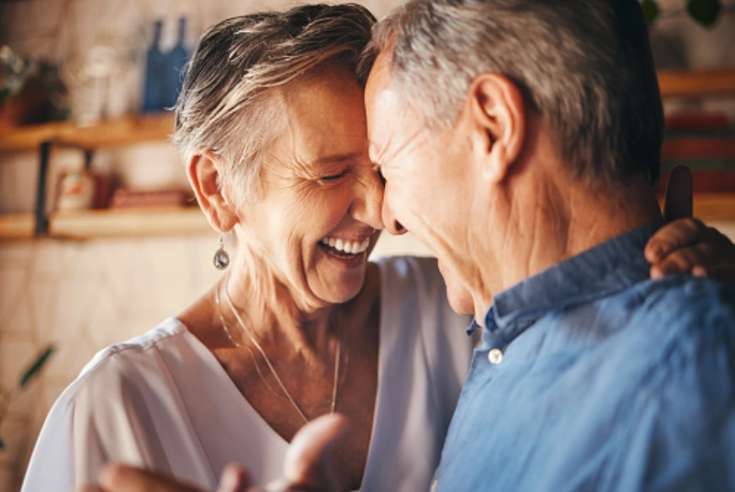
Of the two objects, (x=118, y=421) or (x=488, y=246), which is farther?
(x=118, y=421)

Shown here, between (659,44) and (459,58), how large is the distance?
220cm

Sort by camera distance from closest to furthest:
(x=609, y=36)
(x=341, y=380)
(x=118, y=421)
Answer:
(x=609, y=36) → (x=118, y=421) → (x=341, y=380)

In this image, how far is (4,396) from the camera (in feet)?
10.6

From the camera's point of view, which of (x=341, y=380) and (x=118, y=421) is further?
(x=341, y=380)

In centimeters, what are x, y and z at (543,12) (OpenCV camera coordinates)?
(22, -29, 86)

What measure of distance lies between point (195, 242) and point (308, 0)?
1332 millimetres

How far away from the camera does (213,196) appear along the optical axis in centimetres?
140

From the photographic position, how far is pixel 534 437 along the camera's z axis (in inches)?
31.8

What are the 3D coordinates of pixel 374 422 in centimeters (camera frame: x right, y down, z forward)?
(1, 35, 136)

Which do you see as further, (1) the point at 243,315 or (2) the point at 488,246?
(1) the point at 243,315

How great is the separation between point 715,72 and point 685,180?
68.9 inches

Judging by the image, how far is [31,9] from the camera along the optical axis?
3.82 metres

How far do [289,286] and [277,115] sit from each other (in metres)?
0.37

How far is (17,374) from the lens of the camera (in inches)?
141

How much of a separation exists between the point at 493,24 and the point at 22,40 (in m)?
3.72

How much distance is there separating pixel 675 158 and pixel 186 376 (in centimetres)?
193

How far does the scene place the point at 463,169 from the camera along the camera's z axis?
0.93 m

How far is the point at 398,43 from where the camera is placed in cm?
100

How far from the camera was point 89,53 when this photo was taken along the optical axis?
354 centimetres

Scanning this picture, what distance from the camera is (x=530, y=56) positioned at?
860mm

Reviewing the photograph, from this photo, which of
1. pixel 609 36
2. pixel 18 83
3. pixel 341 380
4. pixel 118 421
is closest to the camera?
pixel 609 36

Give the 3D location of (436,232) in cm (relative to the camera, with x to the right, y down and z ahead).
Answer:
(10, -2, 98)
